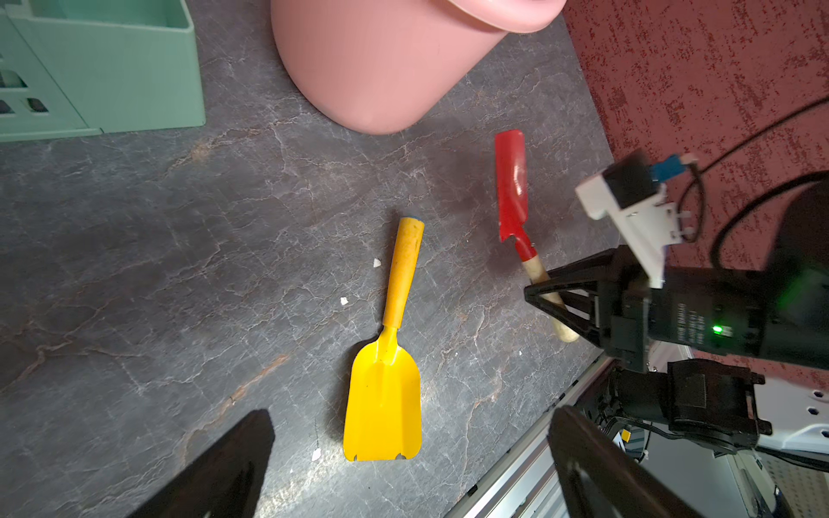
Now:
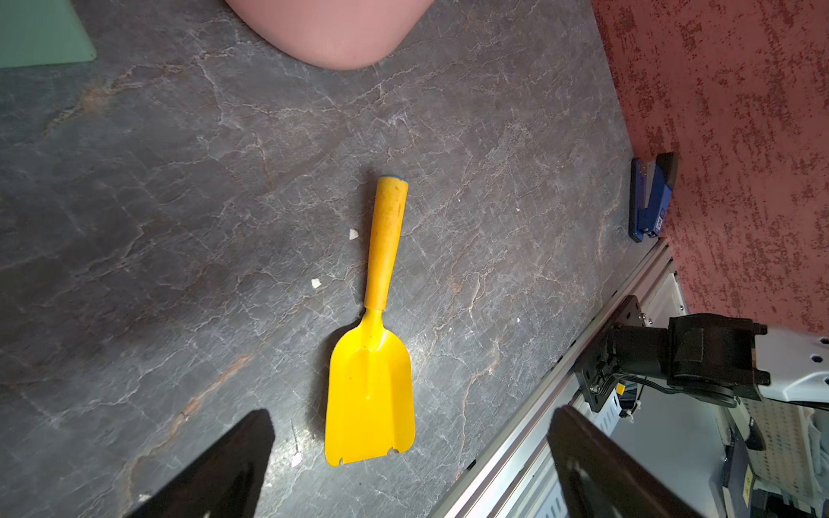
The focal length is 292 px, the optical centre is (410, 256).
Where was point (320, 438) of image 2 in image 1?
[338, 437]
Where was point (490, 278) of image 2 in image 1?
[494, 311]
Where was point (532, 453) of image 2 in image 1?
[532, 488]
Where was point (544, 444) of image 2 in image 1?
[546, 480]
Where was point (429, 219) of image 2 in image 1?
[441, 255]
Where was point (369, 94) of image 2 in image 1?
[396, 152]
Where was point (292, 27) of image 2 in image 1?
[343, 105]
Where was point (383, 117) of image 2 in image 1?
[406, 171]
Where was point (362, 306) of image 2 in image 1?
[380, 324]
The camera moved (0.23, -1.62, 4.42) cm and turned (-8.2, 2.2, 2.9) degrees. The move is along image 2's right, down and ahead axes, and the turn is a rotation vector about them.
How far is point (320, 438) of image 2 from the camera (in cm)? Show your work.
In image 1: (338, 437)
Lens distortion: small, but non-square pixels can throw off triangulation
Estimated depth: about 21.4 cm
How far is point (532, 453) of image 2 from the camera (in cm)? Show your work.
In image 1: (532, 488)
Lens distortion: small, but non-square pixels can throw off triangulation
Estimated depth: about 32.7 cm
